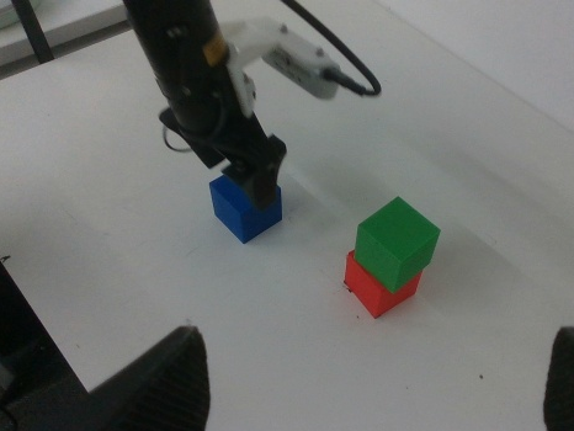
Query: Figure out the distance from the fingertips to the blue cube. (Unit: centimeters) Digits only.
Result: 43.5
